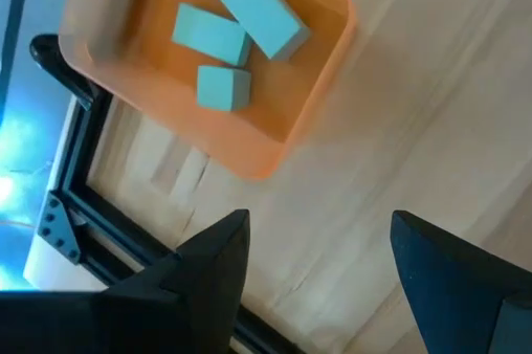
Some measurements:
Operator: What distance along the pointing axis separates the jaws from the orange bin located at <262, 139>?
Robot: 0.170 m more.
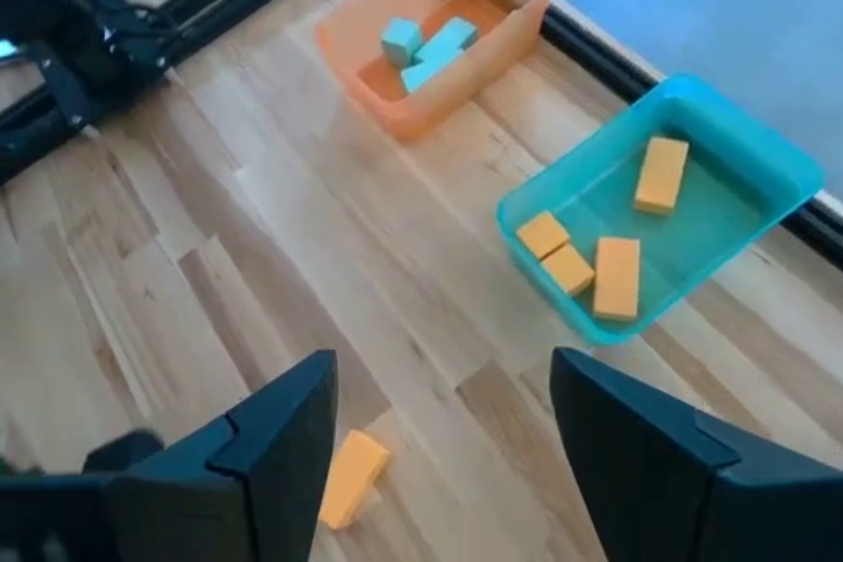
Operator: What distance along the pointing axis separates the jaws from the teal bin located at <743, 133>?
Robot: 0.281 m more.
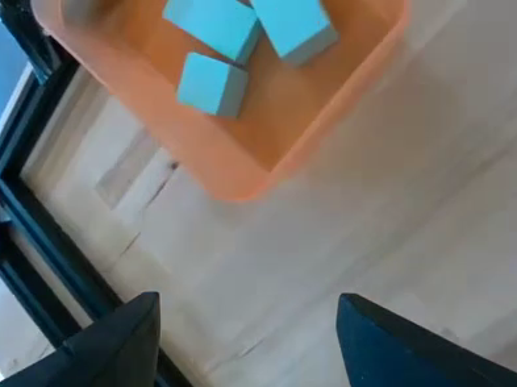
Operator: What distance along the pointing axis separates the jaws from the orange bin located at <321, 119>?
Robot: 0.102 m more.
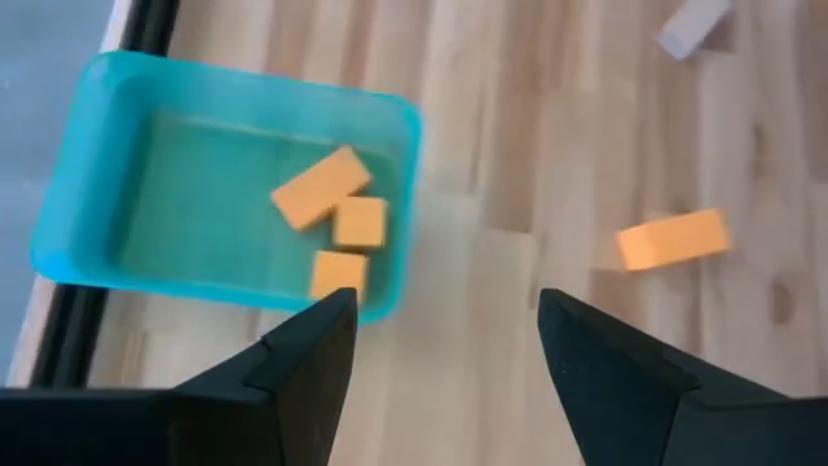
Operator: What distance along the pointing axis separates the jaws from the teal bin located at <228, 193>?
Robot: 0.178 m more.
